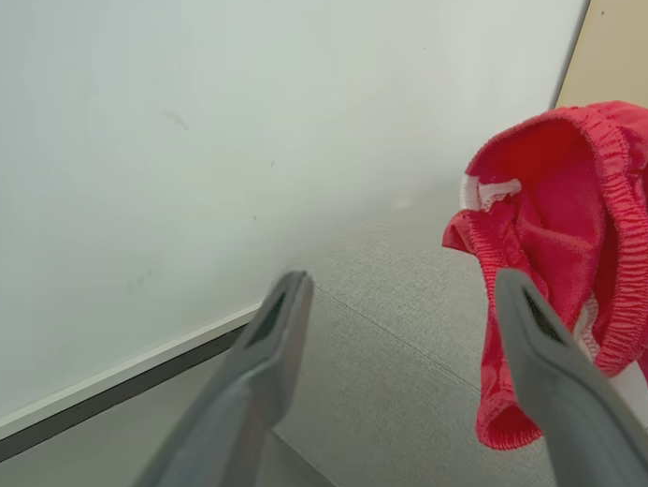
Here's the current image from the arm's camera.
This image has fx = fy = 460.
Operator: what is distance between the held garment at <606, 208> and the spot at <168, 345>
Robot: Close to 724 mm.
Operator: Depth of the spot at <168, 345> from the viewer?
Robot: Approximately 780 mm.
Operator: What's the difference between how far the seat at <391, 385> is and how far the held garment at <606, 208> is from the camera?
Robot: Looks like 262 mm.
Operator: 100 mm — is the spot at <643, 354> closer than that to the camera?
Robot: no
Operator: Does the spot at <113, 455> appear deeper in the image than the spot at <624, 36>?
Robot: no
